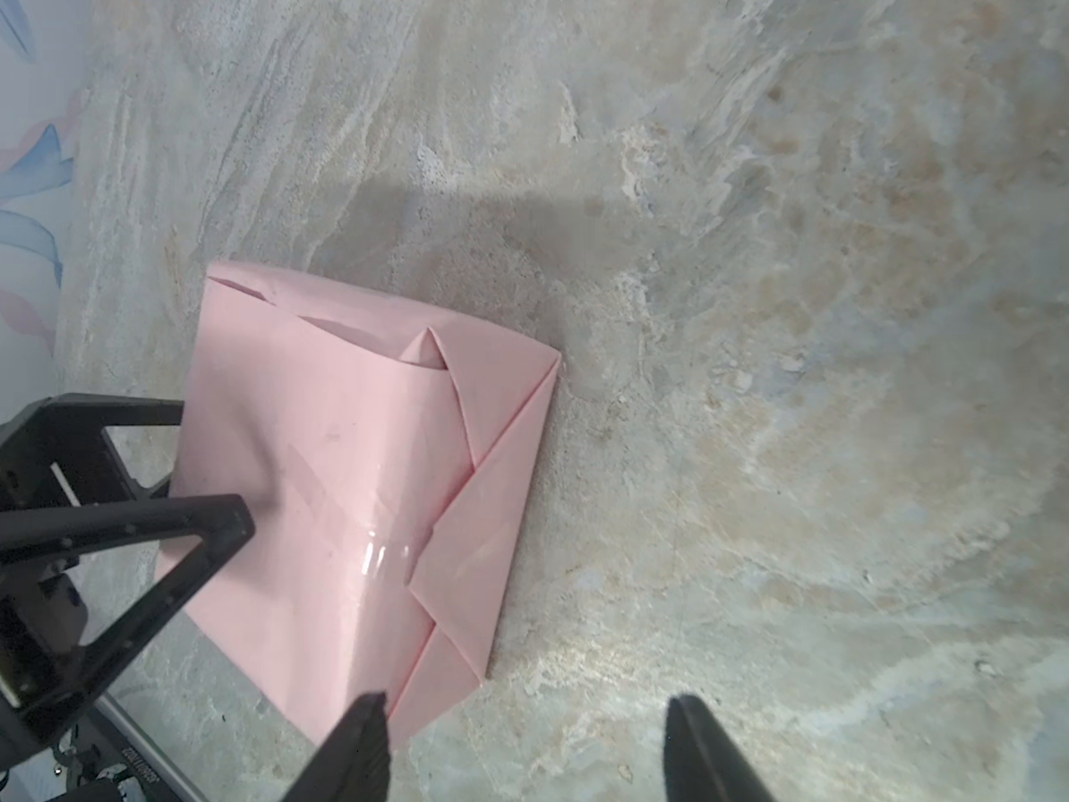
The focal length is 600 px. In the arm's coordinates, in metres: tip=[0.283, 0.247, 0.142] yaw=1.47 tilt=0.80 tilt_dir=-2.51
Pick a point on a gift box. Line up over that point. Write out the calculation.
Gift box: pixel (366, 405)
Spot straight below the gripper: (740, 579)
Offset right in the picture ≈ -0.090 m
Offset up in the picture ≈ 0.054 m
Picture right, in the arm's axes = (cos(yaw), sin(yaw)) = (cos(1.47), sin(1.47)) = (0.101, 0.995)
Picture up, in the arm's axes = (-sin(yaw), cos(yaw)) = (-0.995, 0.101)
Move = offset right * picture right + offset up * picture up = -0.090 * (0.101, 0.995) + 0.054 * (-0.995, 0.101) = (-0.063, -0.084) m
Goal = tip + move = (0.283, 0.247) + (-0.063, -0.084) = (0.220, 0.163) m
Length of the move = sqrt((-0.063)^2 + (-0.084)^2) = 0.105 m
Lined up before moving (within 0.02 m)? 0.105 >= 0.02, so no
